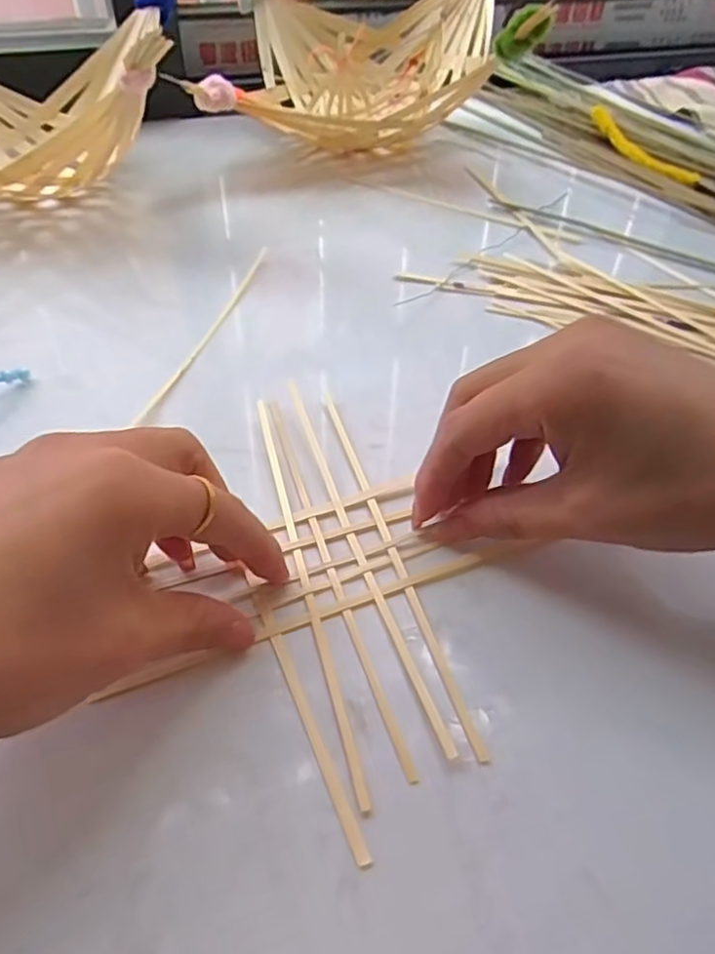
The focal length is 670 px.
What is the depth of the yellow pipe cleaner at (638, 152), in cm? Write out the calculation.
Opposite edges: (589, 110), (695, 187)
True span ≈ 9.6 cm
Span in pixels = √((695 - 589)² + (187 - 110)²) = 131 px
Distance = focal length × true span / span in pixels = 670 × 9.6 / 131 = 49.1 cm
